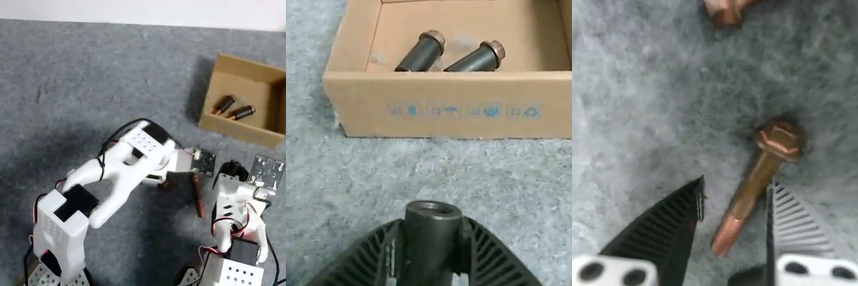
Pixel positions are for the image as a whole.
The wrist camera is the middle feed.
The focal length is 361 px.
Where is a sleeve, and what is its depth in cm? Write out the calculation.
Location: (425, 268)
Edges: (401, 257), (460, 266)
Apparent size = √((460 - 401)² + (266 - 257)²) = 60 px
True size ≈ 2.0 cm
Distance = focal length × true size / apparent size = 361 × 2.0 / 60 = 12.0 cm
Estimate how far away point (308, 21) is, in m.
0.305
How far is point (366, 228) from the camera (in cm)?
19.2
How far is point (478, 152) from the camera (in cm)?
21.7
